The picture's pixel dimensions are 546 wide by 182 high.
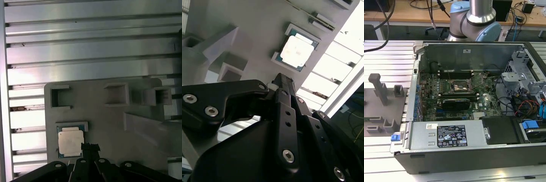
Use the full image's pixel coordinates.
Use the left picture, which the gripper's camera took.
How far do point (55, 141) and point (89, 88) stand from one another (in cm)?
11.2

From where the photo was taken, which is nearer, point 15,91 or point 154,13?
point 15,91

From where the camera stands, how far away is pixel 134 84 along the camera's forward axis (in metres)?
0.283

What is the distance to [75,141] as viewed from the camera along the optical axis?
0.252 meters

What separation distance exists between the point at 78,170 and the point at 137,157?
214 millimetres

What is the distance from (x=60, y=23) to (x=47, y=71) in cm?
9.5

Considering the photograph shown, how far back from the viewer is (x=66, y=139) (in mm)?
251

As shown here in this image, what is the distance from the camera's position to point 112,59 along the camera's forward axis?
0.945 feet

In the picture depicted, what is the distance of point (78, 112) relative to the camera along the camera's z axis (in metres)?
0.269

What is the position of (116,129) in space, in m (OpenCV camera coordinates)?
(0.045, 0.070, 0.275)

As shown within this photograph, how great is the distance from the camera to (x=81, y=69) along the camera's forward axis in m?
0.280

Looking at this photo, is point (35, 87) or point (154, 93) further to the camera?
point (35, 87)

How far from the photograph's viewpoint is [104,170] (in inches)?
3.93

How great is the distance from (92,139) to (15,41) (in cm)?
23.1

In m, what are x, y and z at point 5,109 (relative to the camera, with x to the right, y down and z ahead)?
(-0.158, 0.034, 0.264)

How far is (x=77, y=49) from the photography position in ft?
0.925

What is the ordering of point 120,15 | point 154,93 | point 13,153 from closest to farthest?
point 154,93, point 13,153, point 120,15
